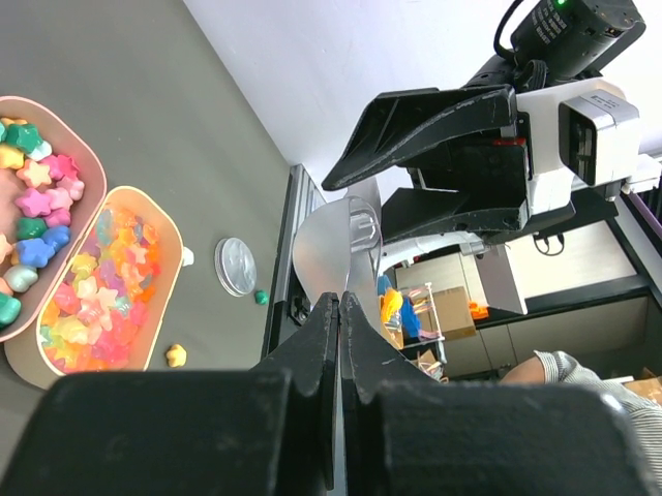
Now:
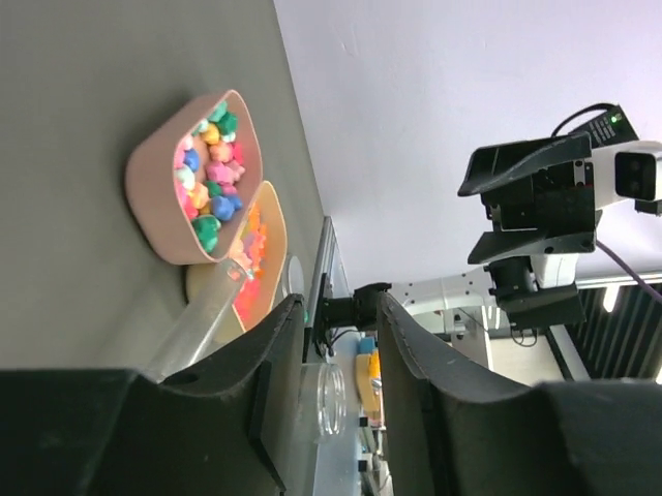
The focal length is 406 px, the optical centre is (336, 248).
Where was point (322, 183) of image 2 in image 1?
[279, 130]
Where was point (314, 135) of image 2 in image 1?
[251, 79]
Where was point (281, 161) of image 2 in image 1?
[193, 132]
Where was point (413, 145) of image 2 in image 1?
[366, 61]
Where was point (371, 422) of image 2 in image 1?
hidden
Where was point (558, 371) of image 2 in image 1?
[619, 251]
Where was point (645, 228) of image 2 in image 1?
out of view
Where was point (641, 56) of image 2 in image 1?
out of view
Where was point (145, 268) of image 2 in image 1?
out of view
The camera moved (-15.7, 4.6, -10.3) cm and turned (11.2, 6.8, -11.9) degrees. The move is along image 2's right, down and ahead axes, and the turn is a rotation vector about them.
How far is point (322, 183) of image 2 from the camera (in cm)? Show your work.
Same point in image 1: (279, 130)
Lens distortion: small
Without the rotation = (279, 130) rotated by (-11.2, -6.8, 11.9) degrees = (250, 197)
Shift in x = 250 - 322 = -72 px
Pixels from centre = 250 - 336 = -86 px
Depth = (focal length · move right - pixels from centre · move ahead) / shift = (406 · (-15.7) - (-86) · (-10.3)) / (-72) = (-6374.2 - 885.8) / (-72) = -7260 / (-72) = 100.8 cm
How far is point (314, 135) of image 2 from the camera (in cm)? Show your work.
Same point in image 1: (251, 79)
Lens distortion: small
Without the rotation = (251, 79) rotated by (-11.2, -6.8, 11.9) degrees = (234, 145)
Shift in x = 234 - 314 = -80 px
Pixels from centre = 234 - 336 = -102 px
Depth = (focal length · move right - pixels from centre · move ahead) / shift = (406 · (-15.7) - (-102) · (-10.3)) / (-80) = (-6374.2 - 1050.6) / (-80) = -7424.8 / (-80) = 92.8 cm
